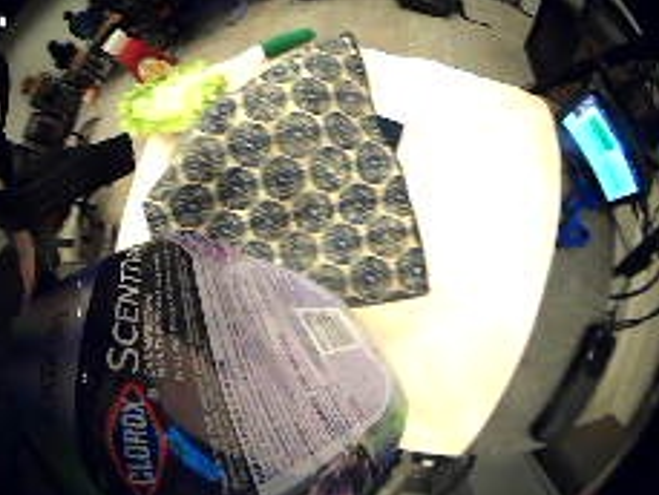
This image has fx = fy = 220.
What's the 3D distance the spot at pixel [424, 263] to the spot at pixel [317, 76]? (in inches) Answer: It comes to 7.8 inches.
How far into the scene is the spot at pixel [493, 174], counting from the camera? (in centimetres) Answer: It's 18.2 centimetres away.
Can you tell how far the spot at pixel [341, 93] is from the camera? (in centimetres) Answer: Estimated at 17.6 centimetres.
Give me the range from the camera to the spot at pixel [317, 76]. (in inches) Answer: Estimated at 6.5 inches.
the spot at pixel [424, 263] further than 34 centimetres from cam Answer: No
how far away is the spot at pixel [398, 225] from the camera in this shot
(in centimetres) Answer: Roughly 20.0 centimetres from the viewpoint.
